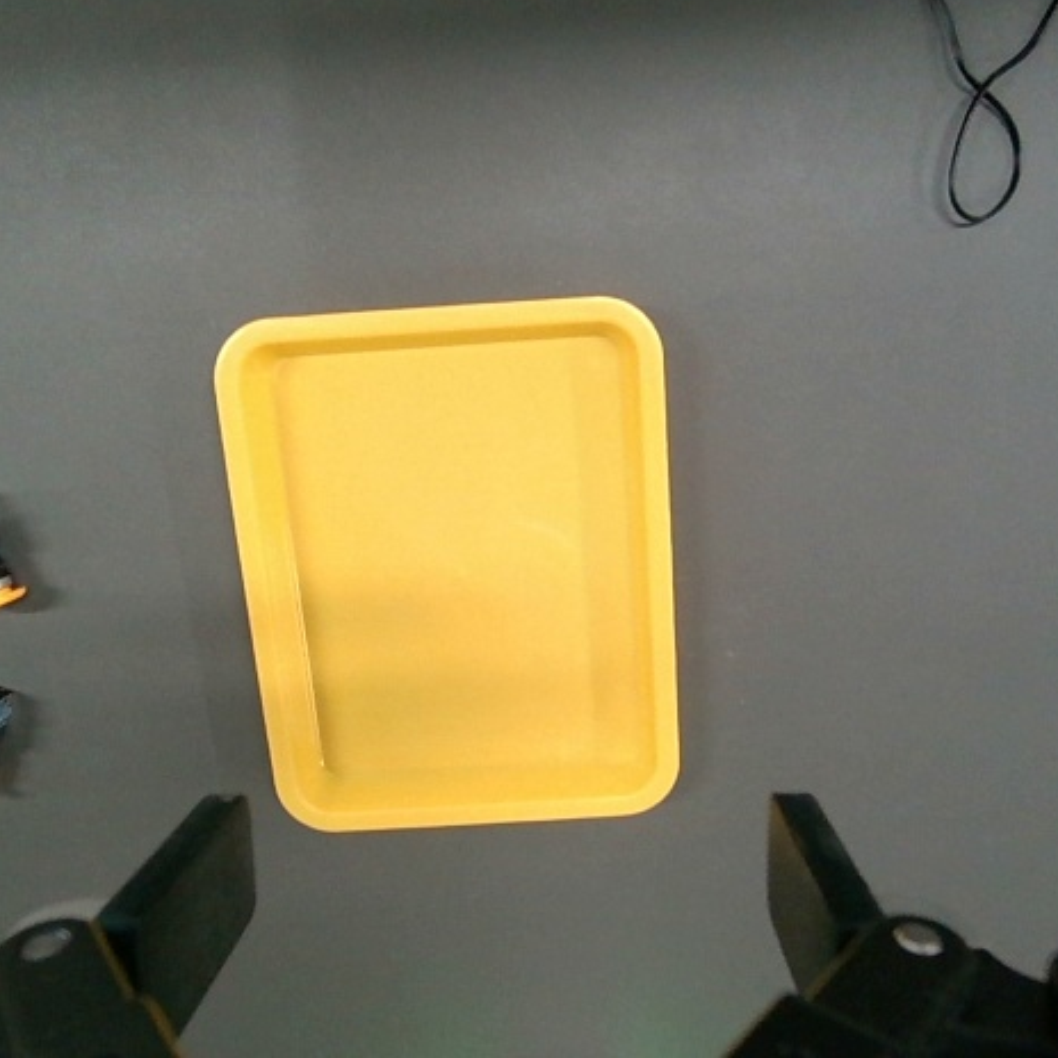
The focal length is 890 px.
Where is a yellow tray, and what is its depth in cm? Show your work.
Location: (457, 566)
Edge pixels: (436, 308), (466, 825)
Size in pixels = √((466 − 436)² + (825 − 308)²) = 518 px
Real size ≈ 33.6 cm
Depth = focal length × real size ÷ size in pixels = 890 × 33.6 ÷ 518 = 57.7 cm
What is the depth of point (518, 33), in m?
0.51
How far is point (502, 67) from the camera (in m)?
0.51
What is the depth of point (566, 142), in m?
0.52
